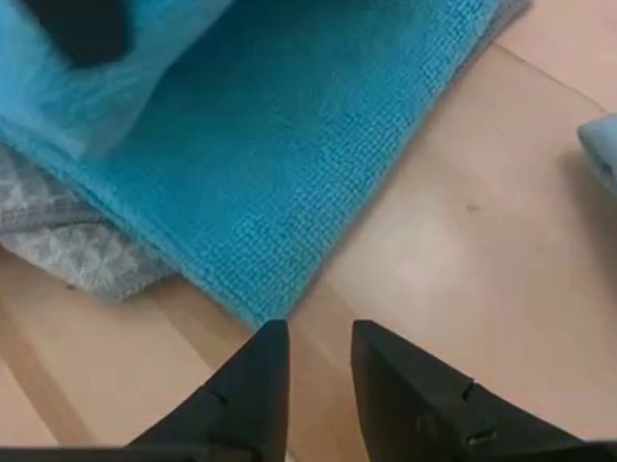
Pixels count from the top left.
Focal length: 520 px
Quick one: depth of pixel [560, 358]?
Options: 132 millimeters | 247 millimeters | 460 millimeters

132 millimeters

Camera-to-pixel [29, 64] range?
Options: 24 millimeters | 11 millimeters | 53 millimeters | 115 millimeters

115 millimeters

is the camera less than 100 millimeters away from pixel [177, 159]
Options: No | Yes

No

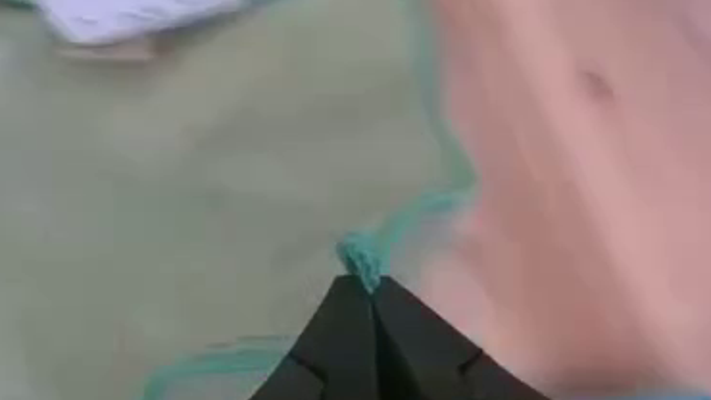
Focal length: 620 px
Quick one: depth of pixel [73, 12]?
Options: 98 millimeters | 192 millimeters

192 millimeters

Camera-to-pixel [483, 172] range?
Options: 310 millimeters | 145 millimeters | 212 millimeters | 453 millimeters

212 millimeters

is the camera less than 400 millimeters away from pixel [521, 66]
Options: No | Yes

Yes

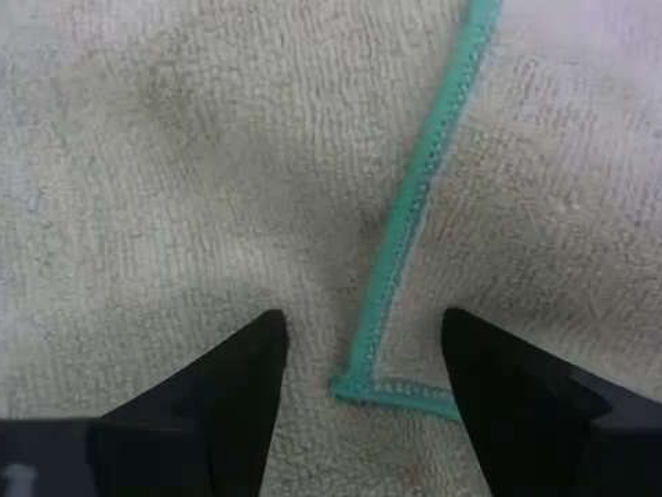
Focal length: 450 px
Quick one: depth of pixel [262, 185]?
Options: 334 millimeters | 189 millimeters | 107 millimeters | 61 millimeters

107 millimeters

Camera-to-pixel [170, 394] range?
Options: 36 millimeters | 64 millimeters

64 millimeters

is the camera less than 50 millimeters away from pixel [404, 403]
Options: No | Yes

No

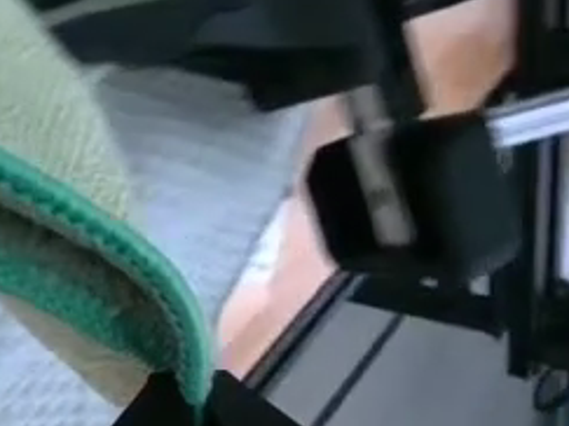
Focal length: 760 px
Quick one: depth of pixel [263, 64]?
Options: 346 millimeters | 210 millimeters

210 millimeters

Camera-to-pixel [223, 345] range?
Options: 141 millimeters | 294 millimeters | 68 millimeters | 611 millimeters

294 millimeters

is the camera less than 600 millimeters away from pixel [270, 179]
Options: Yes | No

Yes

